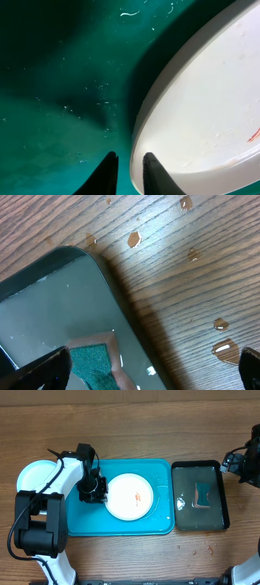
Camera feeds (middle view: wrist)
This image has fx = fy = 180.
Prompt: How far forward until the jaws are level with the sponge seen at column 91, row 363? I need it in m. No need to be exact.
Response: 0.07 m along the approach axis.

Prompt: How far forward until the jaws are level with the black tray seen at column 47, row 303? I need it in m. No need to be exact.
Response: 0.10 m along the approach axis.

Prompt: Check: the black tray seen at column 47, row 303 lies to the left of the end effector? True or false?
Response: true

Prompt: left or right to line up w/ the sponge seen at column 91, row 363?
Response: Left, I think.

